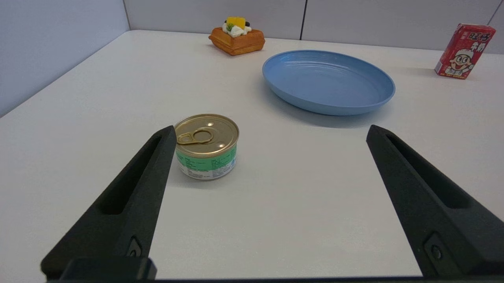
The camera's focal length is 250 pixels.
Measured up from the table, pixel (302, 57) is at 0.8 inches.
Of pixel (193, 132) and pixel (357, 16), pixel (193, 132) is lower.
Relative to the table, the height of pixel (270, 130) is 0.0 inches.
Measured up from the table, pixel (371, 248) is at 0.0 inches.
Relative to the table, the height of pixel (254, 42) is 0.9 inches.
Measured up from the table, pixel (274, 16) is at 1.9 inches.
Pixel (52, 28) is 2.5 inches above the table.
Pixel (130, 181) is 4.7 inches above the table.
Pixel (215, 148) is 1.2 inches above the table.
